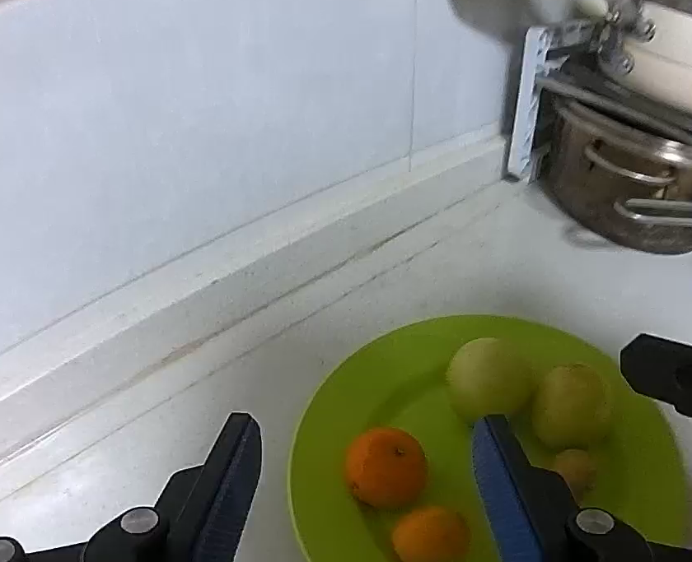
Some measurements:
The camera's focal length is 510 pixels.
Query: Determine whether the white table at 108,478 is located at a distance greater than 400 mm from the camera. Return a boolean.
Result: False
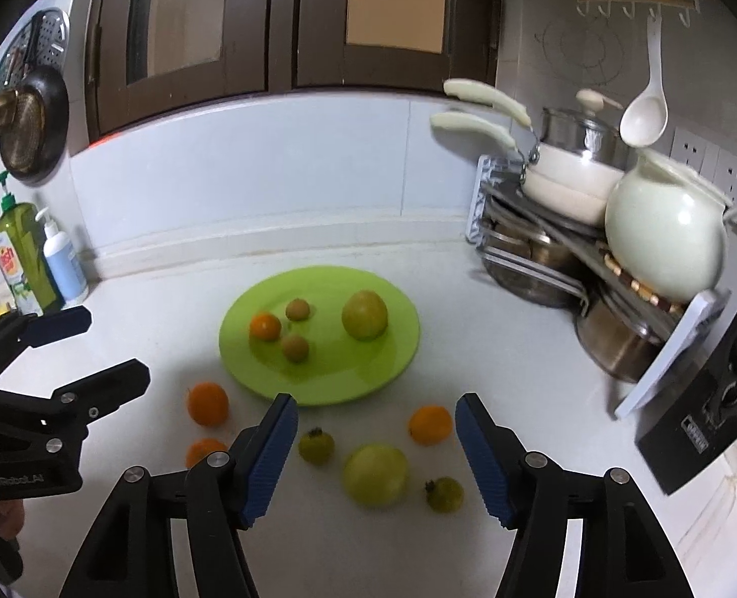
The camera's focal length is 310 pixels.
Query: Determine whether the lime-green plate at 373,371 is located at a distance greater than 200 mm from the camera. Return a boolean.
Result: True
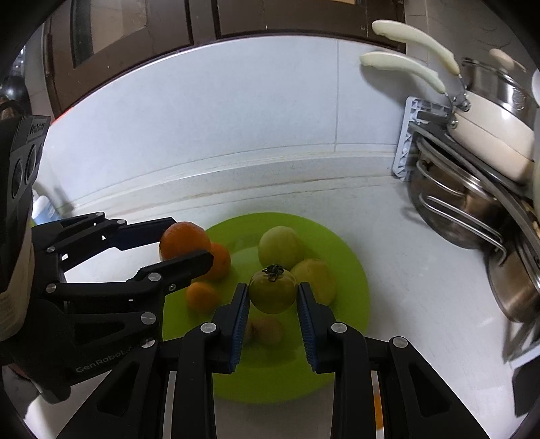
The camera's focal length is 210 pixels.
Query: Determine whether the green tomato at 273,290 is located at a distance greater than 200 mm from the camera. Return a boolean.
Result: False
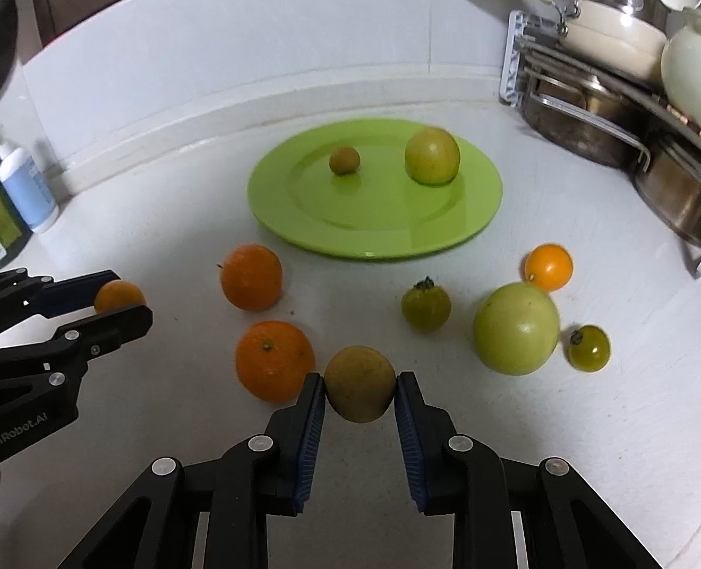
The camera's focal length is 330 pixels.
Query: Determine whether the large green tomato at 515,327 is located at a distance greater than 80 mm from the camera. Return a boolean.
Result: True
